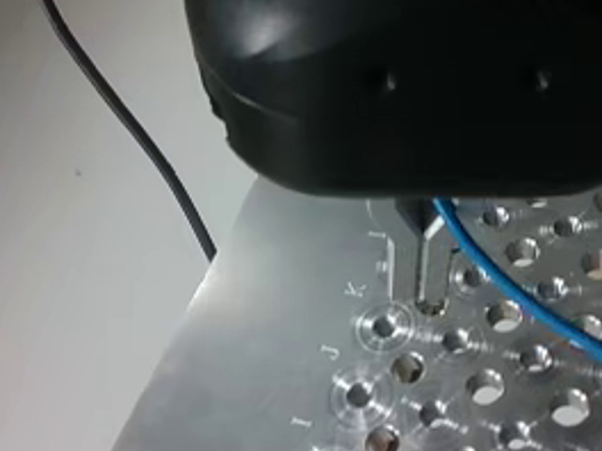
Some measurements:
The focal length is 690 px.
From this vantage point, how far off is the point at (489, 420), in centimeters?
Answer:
~16.2 cm
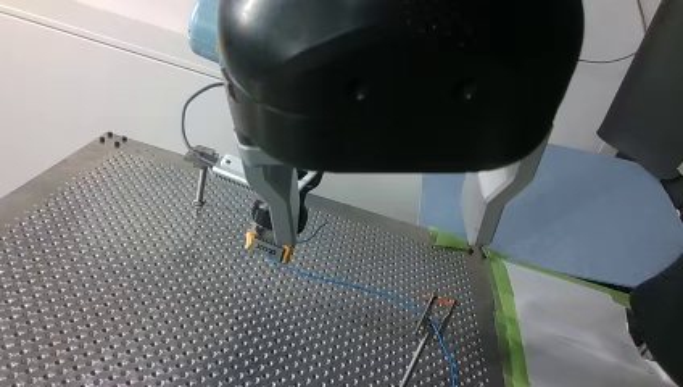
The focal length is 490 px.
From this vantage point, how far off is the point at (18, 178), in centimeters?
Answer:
~161.9 cm
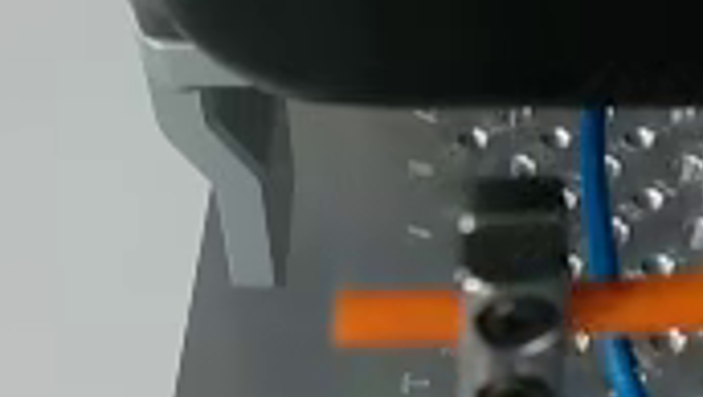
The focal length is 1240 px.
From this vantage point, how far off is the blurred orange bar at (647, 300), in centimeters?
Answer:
~6.7 cm
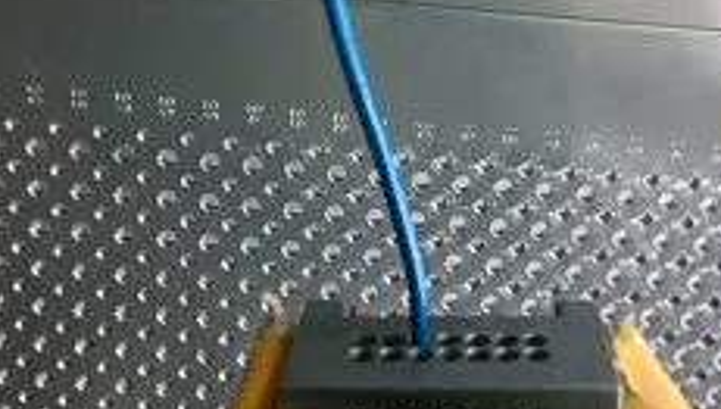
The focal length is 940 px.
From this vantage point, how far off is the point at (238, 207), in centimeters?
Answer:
~45.7 cm
